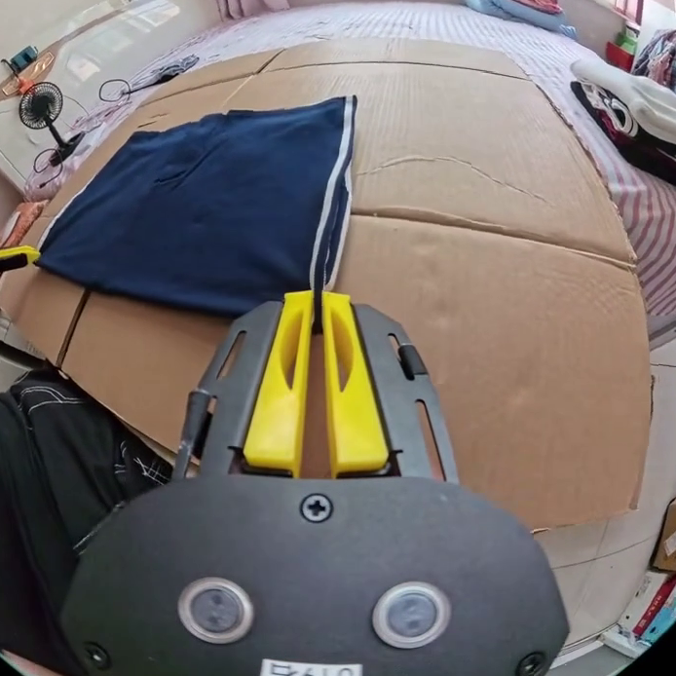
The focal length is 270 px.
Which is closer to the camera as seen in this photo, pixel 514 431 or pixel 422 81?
pixel 514 431

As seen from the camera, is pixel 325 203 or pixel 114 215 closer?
pixel 325 203

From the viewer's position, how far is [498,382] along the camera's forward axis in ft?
1.02

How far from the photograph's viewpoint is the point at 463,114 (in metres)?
0.50

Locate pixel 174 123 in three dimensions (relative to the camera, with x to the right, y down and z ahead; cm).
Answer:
(-60.2, -77.8, 69.7)

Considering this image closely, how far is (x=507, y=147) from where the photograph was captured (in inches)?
17.30

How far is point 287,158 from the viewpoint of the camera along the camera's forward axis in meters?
0.46

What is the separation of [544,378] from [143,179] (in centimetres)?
91.8

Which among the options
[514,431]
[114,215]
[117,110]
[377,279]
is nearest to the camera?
[514,431]

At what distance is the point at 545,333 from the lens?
320 mm

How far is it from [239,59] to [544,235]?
5.365ft

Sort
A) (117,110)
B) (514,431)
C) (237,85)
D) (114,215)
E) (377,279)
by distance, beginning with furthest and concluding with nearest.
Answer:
(117,110), (237,85), (114,215), (377,279), (514,431)

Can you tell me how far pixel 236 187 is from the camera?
1.481ft

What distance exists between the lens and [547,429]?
284 mm

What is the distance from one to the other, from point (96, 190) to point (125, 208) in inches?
11.09

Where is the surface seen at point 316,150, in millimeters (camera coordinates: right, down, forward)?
(-38, -360, 450)

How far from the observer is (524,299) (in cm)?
33.9

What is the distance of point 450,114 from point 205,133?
626mm

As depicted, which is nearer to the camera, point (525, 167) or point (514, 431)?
point (514, 431)

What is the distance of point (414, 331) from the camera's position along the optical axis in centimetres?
34.7

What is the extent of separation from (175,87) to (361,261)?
5.322 ft

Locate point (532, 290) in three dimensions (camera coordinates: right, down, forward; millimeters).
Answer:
(284, -59, 341)

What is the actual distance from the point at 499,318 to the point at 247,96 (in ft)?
3.29
